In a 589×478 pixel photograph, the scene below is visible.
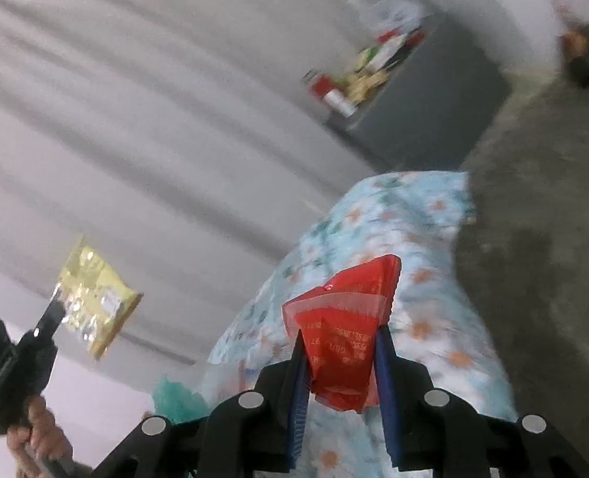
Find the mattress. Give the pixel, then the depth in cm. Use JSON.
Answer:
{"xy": [396, 227], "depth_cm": 38.3}

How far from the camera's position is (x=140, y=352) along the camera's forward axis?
57.83 inches

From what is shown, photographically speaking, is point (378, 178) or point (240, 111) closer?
point (378, 178)

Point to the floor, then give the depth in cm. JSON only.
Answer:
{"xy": [581, 207], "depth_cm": 55.4}

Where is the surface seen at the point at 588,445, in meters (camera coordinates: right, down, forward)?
(0.535, 0.383, 0.318)

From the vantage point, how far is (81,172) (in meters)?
1.09

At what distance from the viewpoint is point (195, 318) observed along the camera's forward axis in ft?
4.87

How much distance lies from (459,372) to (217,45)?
1.21 metres

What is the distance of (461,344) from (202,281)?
129.4 cm

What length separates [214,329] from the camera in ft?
5.03

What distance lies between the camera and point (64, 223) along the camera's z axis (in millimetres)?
1166

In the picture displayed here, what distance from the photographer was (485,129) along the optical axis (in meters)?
0.96

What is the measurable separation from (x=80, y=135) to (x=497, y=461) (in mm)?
1404

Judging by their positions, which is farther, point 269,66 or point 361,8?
point 269,66

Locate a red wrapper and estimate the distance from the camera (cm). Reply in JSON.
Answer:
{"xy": [344, 323], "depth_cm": 11.4}

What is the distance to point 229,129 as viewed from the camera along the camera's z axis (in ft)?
3.68

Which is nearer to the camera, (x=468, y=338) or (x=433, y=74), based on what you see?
(x=468, y=338)

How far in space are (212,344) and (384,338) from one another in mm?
1618

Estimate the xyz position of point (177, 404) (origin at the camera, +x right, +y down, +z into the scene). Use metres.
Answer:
(-0.142, 0.185, 0.323)

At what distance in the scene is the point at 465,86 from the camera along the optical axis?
87.8 cm
